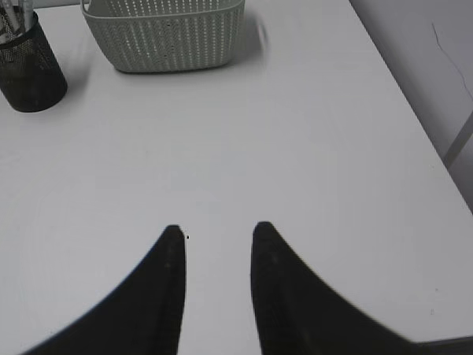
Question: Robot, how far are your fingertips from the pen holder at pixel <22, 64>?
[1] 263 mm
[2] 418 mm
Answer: 2

